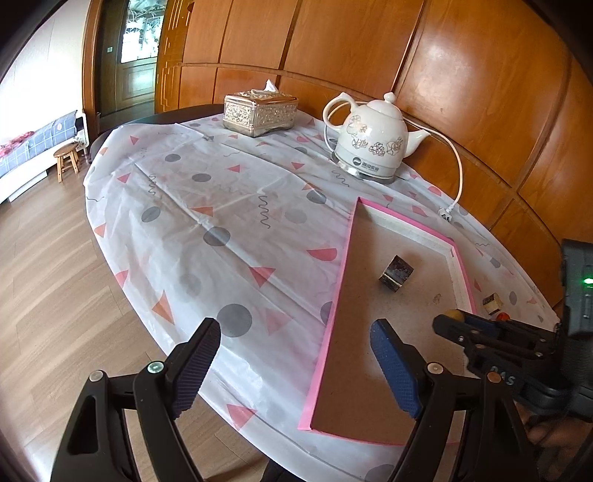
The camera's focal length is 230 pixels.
Input: Tell me whether the patterned tablecloth at pixel <222, 207> is closer to the camera than point <361, 123>.
Output: Yes.
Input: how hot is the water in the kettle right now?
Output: Can't tell from a photo.
Input: how far behind point <350, 317>, depth-wise, is point <180, 86>, in cm? Leave out the unit.
Output: 67
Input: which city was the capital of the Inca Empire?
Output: Cusco was the capital of the Inca Empire.
Input: Distance of point <461, 322> from the lens, in cm? Leave out the unit.
Output: 15
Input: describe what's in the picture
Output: A gripper is over a table with a shape-print cover, holding a pink-edged shallow box with a small dark block in it, a white floral kettle and an ornate tissue box, with another black gripper at the right.
Input: Which sits further from the lens, point <268, 267> or point <412, 382>?
Output: point <268, 267>
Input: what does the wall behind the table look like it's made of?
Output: It looks like wood paneling.
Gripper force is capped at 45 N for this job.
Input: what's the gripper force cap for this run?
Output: The gripper force is capped at 45 N.
